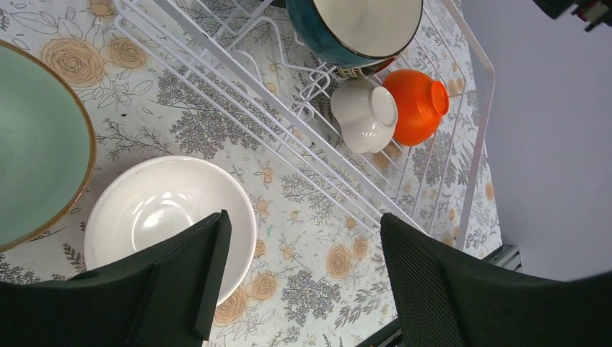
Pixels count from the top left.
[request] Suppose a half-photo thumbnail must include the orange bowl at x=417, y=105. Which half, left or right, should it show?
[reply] right
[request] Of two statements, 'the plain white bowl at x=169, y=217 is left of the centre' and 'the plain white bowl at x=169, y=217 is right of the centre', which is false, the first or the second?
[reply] the second
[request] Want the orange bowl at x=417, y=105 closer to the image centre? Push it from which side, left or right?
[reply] right
